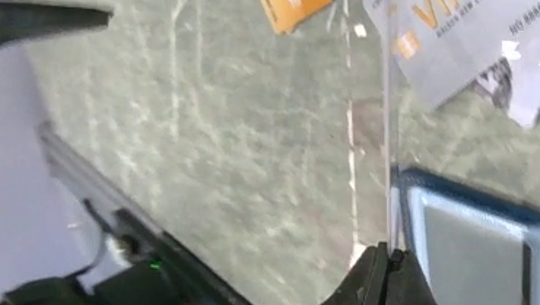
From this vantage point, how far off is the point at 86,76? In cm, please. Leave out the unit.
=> 60.1
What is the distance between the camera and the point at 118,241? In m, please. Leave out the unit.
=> 0.669
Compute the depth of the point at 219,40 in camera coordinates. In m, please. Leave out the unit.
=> 0.380
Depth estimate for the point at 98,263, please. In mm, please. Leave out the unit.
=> 804
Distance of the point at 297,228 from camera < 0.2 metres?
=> No.
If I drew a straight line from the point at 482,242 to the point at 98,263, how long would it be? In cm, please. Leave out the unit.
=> 63.6
